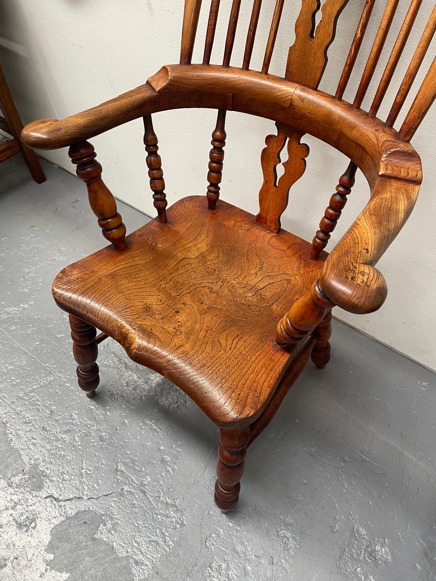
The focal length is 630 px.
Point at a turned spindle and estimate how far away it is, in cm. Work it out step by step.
Position in the image: (98, 193)
Edges: (77, 143), (121, 249)
Size in pixels = sqrt((121 - 77)**2 + (249 - 143)**2) = 115 px
Real size ~ 18.8 cm
Distance from the camera = focal length * real size / size in pixels = 630 * 18.8 / 115 = 103.0 cm
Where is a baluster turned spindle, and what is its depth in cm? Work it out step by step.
Position in the image: (155, 169)
Edges: (146, 115), (163, 223)
Size in pixels = sqrt((163 - 146)**2 + (223 - 115)**2) = 109 px
Real size ~ 19.0 cm
Distance from the camera = focal length * real size / size in pixels = 630 * 19.0 / 109 = 109.8 cm
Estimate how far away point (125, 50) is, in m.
1.43
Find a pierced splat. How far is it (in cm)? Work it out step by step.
Position in the image: (285, 183)
Edges: (268, 229), (291, 127)
Size in pixels = sqrt((291 - 268)**2 + (229 - 127)**2) = 105 px
Real size ~ 18.0 cm
Distance from the camera = focal length * real size / size in pixels = 630 * 18.0 / 105 = 108.0 cm
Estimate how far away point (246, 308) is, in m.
1.03
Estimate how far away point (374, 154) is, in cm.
92.0
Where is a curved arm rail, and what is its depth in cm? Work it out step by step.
Position in the image: (298, 114)
Edges: (33, 122), (408, 213)
Size in pixels = sqrt((408 - 33)**2 + (213 - 122)**2) = 386 px
Real size ~ 58.6 cm
Distance from the camera = focal length * real size / size in pixels = 630 * 58.6 / 386 = 95.6 cm
